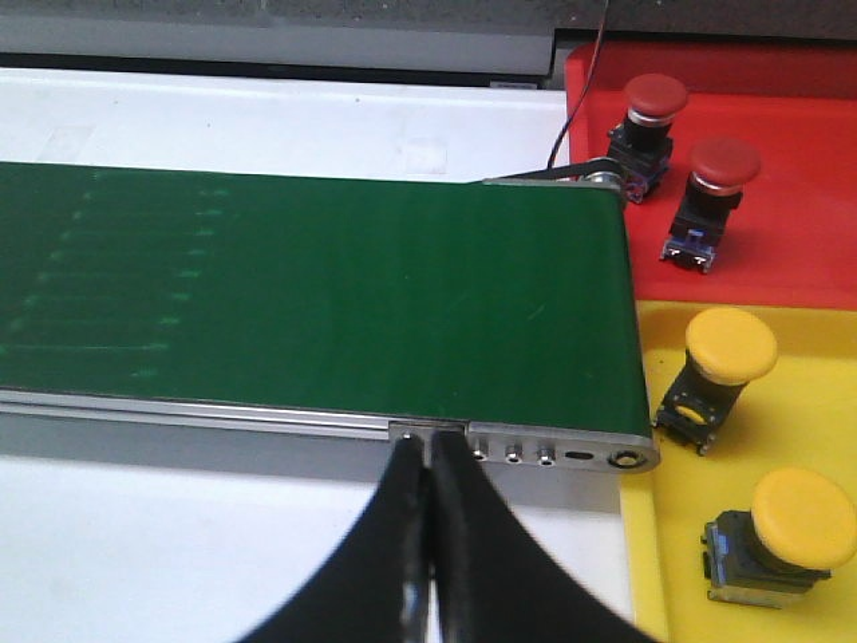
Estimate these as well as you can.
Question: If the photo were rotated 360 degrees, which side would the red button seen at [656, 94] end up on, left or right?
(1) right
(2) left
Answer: (1)

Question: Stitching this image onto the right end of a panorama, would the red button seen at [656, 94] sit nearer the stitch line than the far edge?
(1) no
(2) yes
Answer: (1)

